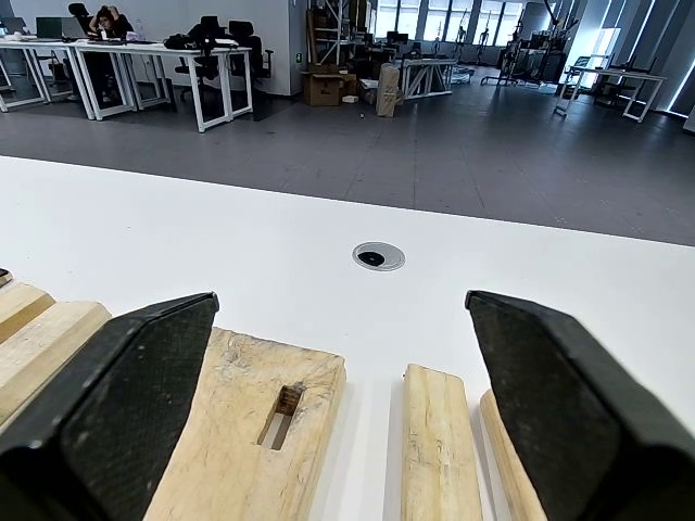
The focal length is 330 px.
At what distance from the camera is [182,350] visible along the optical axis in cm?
8.0

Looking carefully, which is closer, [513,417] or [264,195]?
[513,417]

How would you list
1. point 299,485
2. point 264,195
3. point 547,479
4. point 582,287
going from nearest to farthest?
point 547,479 → point 299,485 → point 582,287 → point 264,195

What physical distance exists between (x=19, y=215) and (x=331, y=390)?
45.8 cm

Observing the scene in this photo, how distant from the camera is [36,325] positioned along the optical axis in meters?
0.232

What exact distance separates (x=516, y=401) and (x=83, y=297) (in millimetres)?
341

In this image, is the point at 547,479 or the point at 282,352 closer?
the point at 547,479

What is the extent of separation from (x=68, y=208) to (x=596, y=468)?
0.544 m

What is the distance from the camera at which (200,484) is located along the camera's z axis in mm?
152

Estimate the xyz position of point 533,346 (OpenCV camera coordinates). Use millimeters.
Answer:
(40, 14, 70)

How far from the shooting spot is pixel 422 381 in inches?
8.25

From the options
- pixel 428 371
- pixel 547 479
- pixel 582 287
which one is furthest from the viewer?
pixel 582 287

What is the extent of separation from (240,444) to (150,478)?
11.2cm

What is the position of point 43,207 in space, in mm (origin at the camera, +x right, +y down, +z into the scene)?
(-378, -93, 414)

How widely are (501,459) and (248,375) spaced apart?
15.2 cm

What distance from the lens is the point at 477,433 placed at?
20.7 cm

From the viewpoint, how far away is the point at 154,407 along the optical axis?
0.226 feet

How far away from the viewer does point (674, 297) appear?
0.336 meters

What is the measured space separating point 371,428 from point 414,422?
3.2cm

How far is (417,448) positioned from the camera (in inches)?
6.89

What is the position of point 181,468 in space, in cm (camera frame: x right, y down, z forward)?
(-7.7, 8.9, 15.8)

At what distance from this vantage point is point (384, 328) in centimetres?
27.8

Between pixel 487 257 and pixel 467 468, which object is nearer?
pixel 467 468
